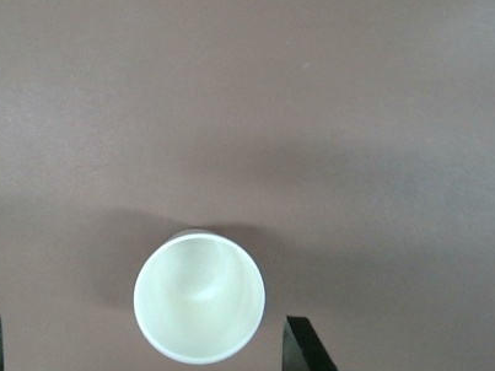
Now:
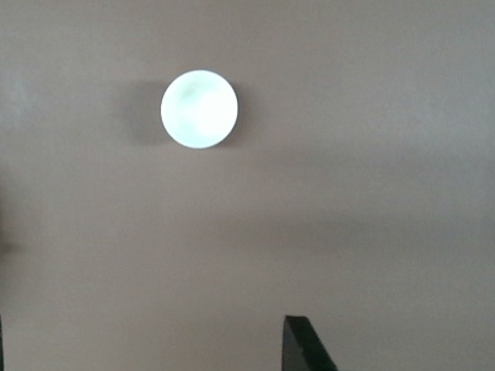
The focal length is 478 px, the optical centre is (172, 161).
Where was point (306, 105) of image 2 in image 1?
[365, 269]
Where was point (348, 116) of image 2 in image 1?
[428, 292]
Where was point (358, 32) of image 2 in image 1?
[454, 166]
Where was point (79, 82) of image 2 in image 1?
[20, 202]
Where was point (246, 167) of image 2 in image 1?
[263, 356]
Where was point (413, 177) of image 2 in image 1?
out of view
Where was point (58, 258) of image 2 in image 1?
out of view
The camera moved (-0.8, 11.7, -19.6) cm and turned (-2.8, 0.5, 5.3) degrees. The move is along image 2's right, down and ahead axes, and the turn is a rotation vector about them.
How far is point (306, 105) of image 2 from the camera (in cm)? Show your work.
In image 1: (365, 269)
Lens distortion: small
Corrected for the turn = (365, 269) rotated by (2.8, -0.5, -5.3) degrees = (366, 227)
Disparity in y = 227 - 105 = 122 px
Pixels from centre = 227 - 161 = 66 px
Depth = (focal length * move down - pixels from centre * move ahead) / disparity = (478 * 11.7 - 66 * (-19.6)) / 122 = (5592.6 - (-1293.6)) / 122 = 6886.2 / 122 = 56.4 cm
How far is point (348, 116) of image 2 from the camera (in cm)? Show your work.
In image 1: (428, 292)
Lens distortion: small
Corrected for the turn = (428, 292) rotated by (2.8, -0.5, -5.3) degrees = (430, 243)
Disparity in y = 243 - 116 = 127 px
Pixels from centre = 243 - 161 = 82 px
Depth = (focal length * move down - pixels from centre * move ahead) / disparity = (478 * 11.7 - 82 * (-19.6)) / 127 = (5592.6 - (-1607.2)) / 127 = 7199.8 / 127 = 56.7 cm
